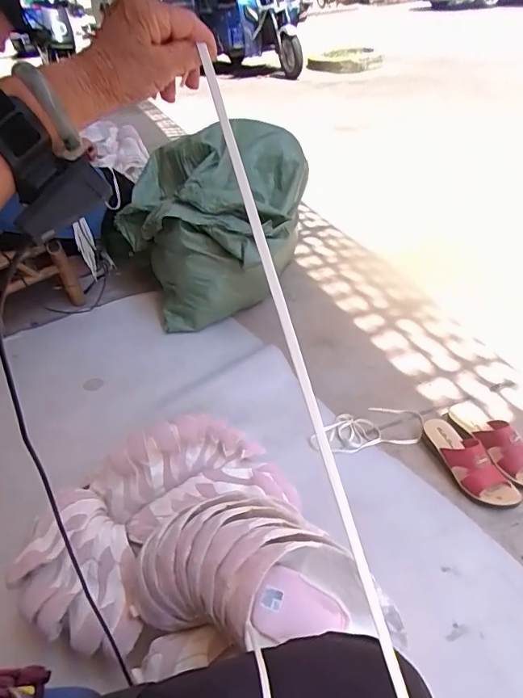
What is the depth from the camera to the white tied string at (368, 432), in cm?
106.6
